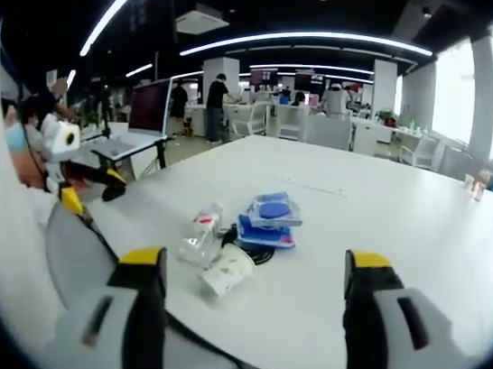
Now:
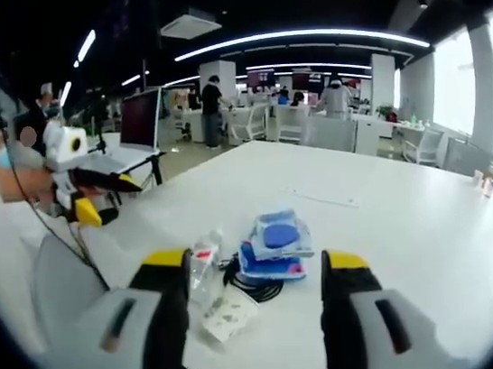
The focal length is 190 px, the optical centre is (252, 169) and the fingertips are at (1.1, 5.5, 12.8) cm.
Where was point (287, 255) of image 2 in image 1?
[279, 222]
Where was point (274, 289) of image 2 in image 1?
[267, 254]
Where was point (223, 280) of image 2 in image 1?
[221, 244]
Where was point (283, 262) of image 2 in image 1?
[275, 233]
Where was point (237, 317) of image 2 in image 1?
[233, 271]
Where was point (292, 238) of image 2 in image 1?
[284, 212]
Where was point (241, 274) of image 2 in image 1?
[238, 239]
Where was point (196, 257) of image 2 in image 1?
[199, 223]
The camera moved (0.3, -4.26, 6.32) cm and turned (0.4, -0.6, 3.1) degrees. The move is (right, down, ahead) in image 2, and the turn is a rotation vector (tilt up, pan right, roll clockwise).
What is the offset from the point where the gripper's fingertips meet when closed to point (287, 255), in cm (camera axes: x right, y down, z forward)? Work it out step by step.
Match in image 1: (279, 222)
Lens distortion: too large to triangulate
Depth: about 29.1 cm
Right of the camera: about 5.9 cm
Down from the camera: about 14.5 cm
Offset = (right, down, depth) - fingertips = (5.9, 14.5, 29.1) - (1.1, 5.5, 12.8) = (4.8, 9.0, 16.3) cm
Between the fingers? no
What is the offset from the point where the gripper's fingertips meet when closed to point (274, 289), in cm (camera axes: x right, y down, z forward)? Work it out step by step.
Match in image 1: (267, 254)
Lens distortion: too large to triangulate
Depth: about 29.0 cm
Right of the camera: about 4.0 cm
Down from the camera: about 21.6 cm
Offset = (right, down, depth) - fingertips = (4.0, 21.6, 29.0) - (1.1, 5.5, 12.8) = (2.9, 16.1, 16.2) cm
Between the fingers? no
